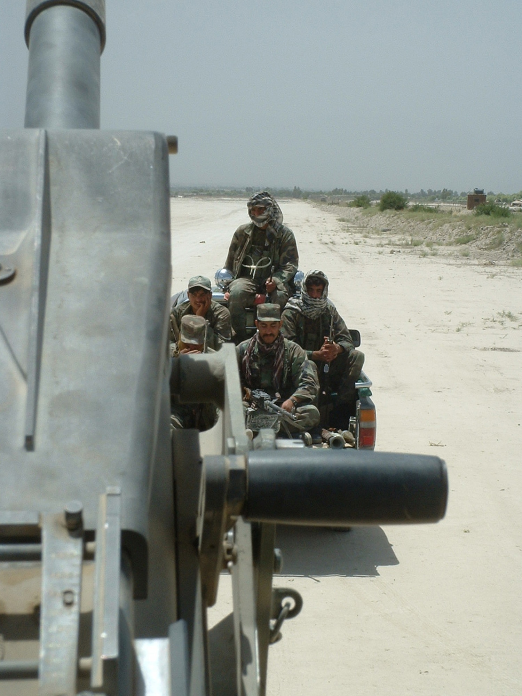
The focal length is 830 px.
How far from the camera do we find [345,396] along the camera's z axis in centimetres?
741

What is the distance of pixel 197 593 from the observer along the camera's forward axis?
2029 millimetres

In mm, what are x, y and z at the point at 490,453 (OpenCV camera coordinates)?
(2451, 1124, 8883)

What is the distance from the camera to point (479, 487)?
7848 mm

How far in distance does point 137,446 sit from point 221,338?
6743 millimetres

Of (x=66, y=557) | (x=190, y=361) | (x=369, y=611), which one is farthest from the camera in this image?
(x=369, y=611)

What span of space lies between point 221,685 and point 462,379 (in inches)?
408

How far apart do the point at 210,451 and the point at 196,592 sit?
0.61 meters

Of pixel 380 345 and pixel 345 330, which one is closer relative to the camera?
pixel 345 330

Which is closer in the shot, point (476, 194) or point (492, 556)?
point (492, 556)

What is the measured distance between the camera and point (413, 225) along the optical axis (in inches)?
2069

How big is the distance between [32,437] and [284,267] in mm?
8560

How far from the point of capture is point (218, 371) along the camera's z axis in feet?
8.38

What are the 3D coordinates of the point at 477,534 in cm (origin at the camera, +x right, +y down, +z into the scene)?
(177, 152, 680)

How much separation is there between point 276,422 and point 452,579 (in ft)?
5.75

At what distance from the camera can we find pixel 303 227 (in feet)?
172

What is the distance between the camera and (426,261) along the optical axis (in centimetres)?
3209

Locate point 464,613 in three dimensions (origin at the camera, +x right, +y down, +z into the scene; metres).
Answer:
(1.36, 1.77, 5.55)

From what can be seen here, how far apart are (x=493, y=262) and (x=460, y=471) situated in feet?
82.4

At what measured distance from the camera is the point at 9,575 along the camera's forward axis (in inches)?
51.0

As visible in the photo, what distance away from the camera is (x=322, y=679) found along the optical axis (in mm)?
4719

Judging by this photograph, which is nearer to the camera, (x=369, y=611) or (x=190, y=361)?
(x=190, y=361)

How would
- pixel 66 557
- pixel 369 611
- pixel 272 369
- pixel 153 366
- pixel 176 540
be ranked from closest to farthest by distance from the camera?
pixel 66 557 → pixel 153 366 → pixel 176 540 → pixel 369 611 → pixel 272 369
